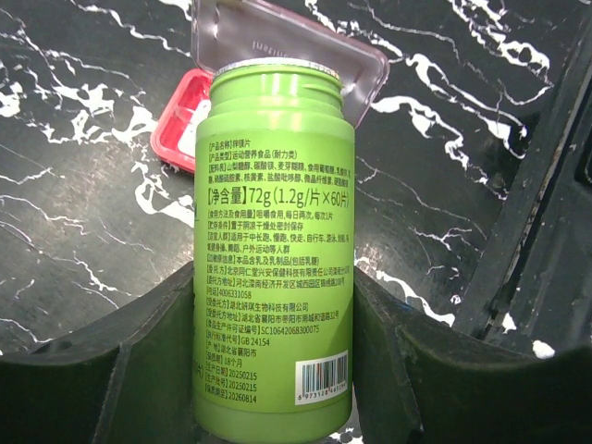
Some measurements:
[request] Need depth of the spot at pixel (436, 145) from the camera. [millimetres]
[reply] Maybe 293 millimetres.
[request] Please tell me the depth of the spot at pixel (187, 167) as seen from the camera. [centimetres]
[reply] The spot at pixel (187, 167) sits about 23.9 centimetres away.
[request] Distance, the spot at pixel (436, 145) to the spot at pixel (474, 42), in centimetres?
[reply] The distance is about 10.3 centimetres.
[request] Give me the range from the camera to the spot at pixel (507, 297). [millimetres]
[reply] Maybe 275 millimetres.
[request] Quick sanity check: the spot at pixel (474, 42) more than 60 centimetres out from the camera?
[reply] no
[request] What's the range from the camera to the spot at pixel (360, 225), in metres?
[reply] 0.266 metres from the camera.
